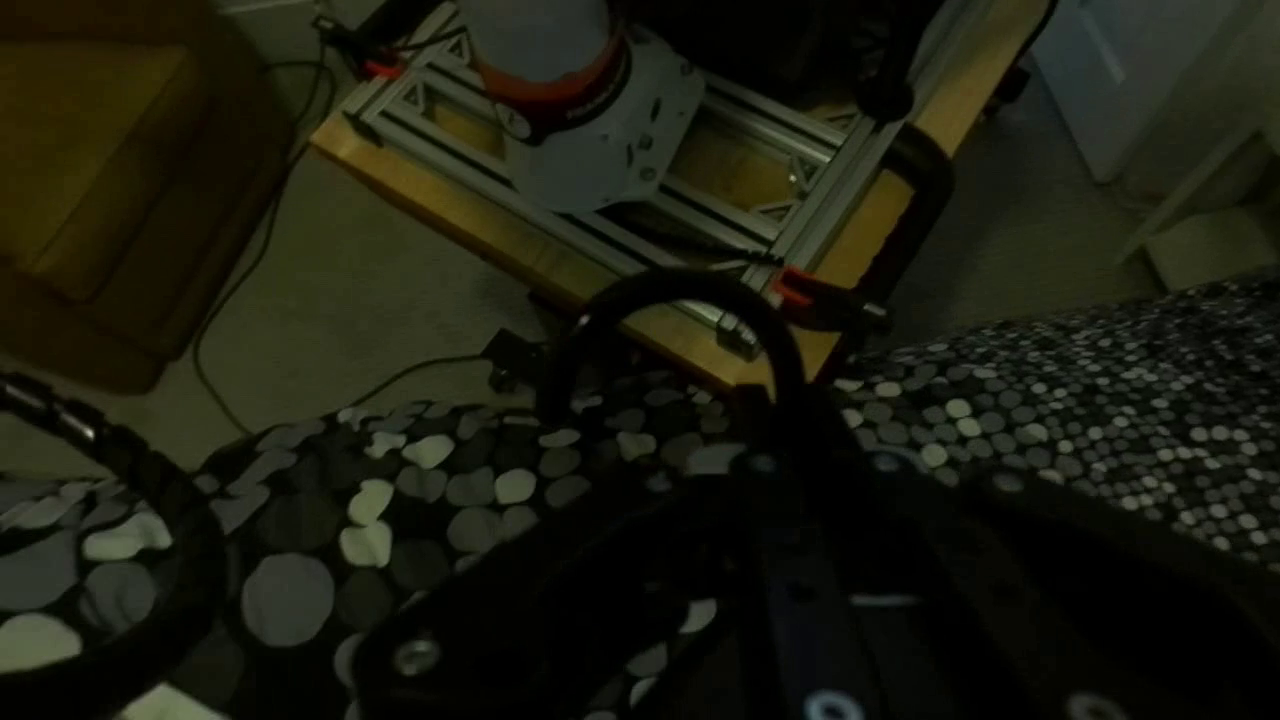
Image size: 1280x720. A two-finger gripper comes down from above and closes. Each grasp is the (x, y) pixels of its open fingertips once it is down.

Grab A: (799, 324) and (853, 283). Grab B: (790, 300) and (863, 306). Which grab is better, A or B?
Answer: A

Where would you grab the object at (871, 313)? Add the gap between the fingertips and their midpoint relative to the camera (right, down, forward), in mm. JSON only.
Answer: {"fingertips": [[817, 330], [831, 275]], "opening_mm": 57, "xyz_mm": [159, -54, 651]}

